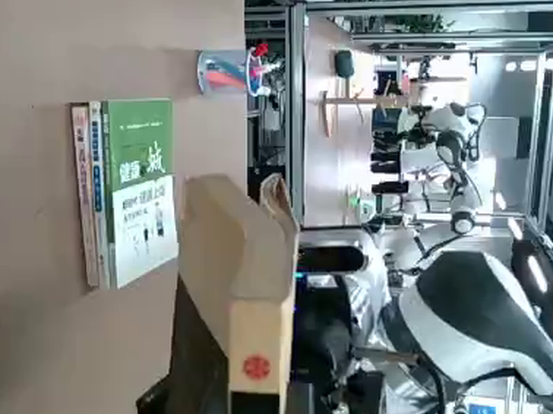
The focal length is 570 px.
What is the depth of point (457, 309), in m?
0.413
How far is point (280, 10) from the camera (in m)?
1.881
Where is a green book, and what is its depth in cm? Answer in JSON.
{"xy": [136, 125], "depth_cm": 74.7}
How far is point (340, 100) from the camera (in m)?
2.363
